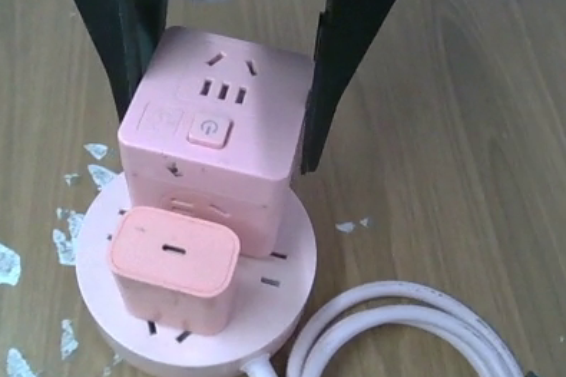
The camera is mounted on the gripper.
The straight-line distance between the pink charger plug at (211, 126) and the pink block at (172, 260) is 46 mm.
